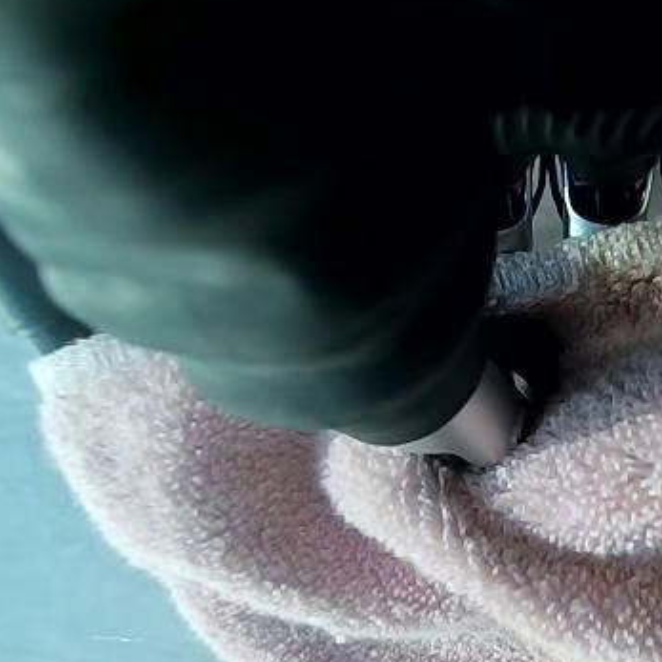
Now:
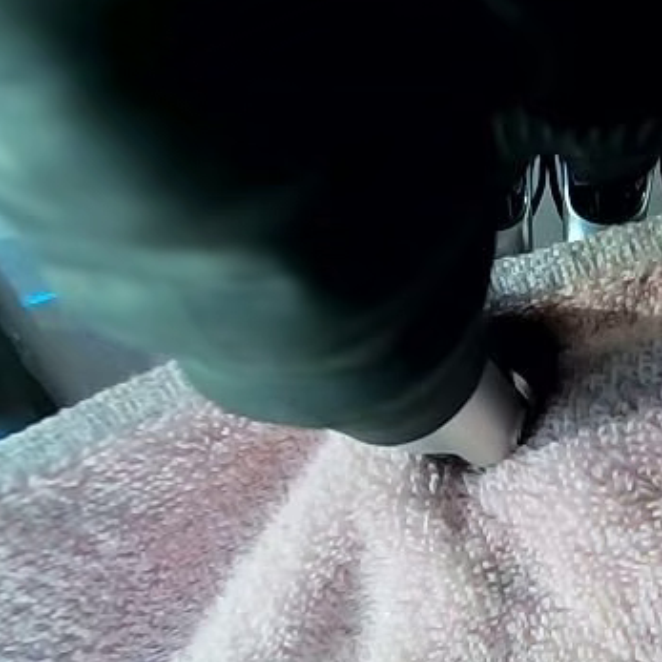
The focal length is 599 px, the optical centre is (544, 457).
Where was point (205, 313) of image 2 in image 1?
on the gripper
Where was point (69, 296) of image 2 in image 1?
on the gripper
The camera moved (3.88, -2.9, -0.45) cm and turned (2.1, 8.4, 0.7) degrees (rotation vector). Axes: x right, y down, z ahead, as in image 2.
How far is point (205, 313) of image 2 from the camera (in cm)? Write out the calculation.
In image 1: it moves with the camera, so can't triangulate
Depth by eye ~ 5.2 cm
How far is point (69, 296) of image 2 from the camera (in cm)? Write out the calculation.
In image 1: it moves with the camera, so can't triangulate
Depth by eye ~ 5.3 cm
